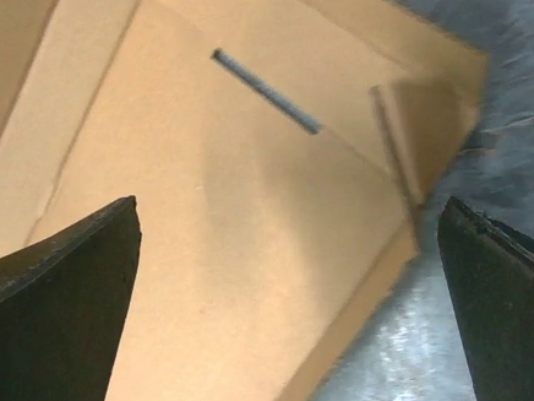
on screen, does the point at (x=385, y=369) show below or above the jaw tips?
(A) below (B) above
A
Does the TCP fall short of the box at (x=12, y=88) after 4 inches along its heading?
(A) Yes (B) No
B
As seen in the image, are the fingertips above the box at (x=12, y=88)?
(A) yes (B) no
B
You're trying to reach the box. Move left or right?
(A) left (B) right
A
